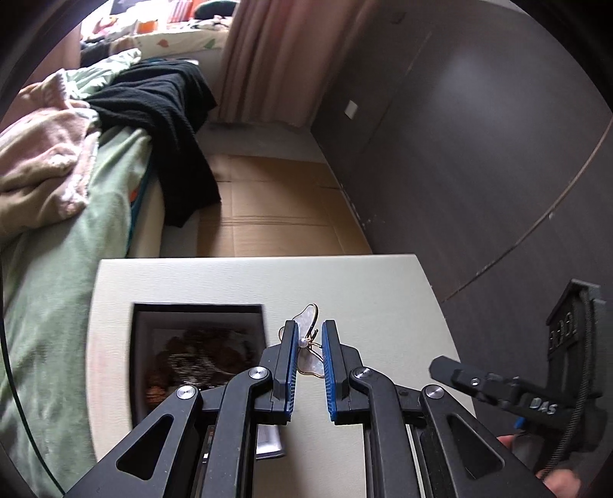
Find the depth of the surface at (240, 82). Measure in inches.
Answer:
38.4 in
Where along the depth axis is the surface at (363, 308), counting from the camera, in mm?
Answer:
267 mm
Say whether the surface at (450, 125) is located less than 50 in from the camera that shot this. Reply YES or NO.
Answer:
YES
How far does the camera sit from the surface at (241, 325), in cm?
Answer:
18.5 cm
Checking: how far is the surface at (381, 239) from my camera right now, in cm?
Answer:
91.3 cm
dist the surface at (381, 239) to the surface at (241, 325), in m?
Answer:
0.824 m
